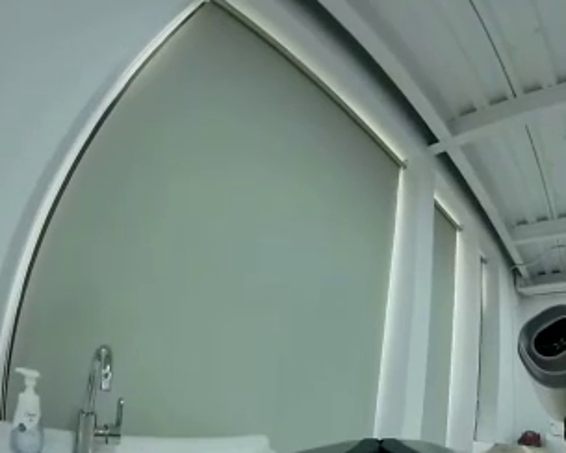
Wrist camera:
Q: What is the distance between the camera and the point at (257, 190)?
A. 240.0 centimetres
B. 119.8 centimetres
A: B.
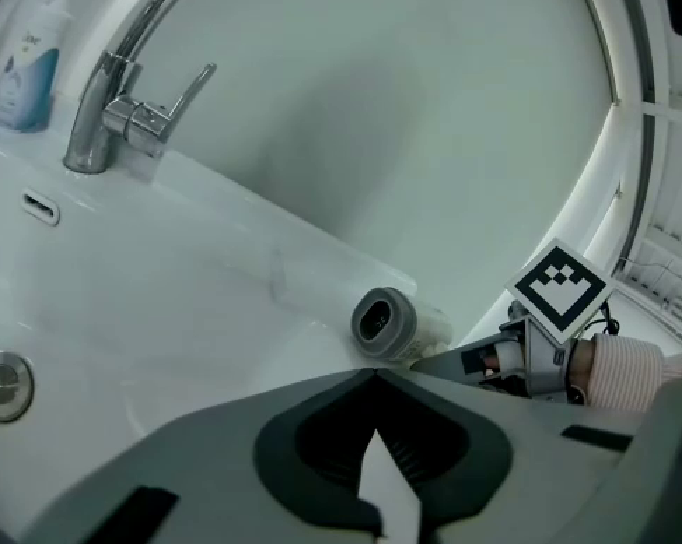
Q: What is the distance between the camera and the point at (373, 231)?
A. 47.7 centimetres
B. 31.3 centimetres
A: A.
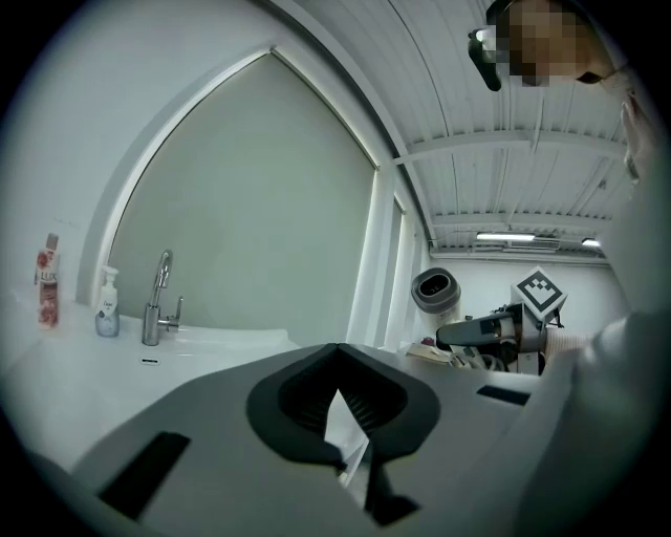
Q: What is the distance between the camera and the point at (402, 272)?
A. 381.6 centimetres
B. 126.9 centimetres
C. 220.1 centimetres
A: C.
